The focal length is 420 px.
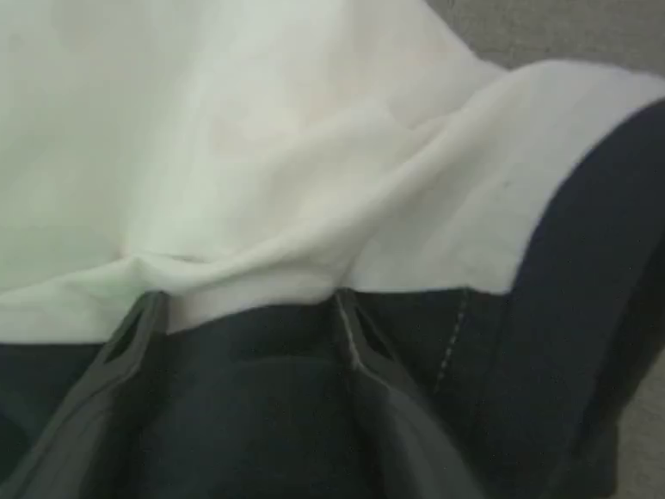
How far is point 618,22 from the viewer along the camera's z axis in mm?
196

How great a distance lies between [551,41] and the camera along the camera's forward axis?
0.189 meters

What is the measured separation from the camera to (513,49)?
18.5 cm

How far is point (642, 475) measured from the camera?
0.137 meters

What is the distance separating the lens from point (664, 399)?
0.144 m

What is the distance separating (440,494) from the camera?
0.082m
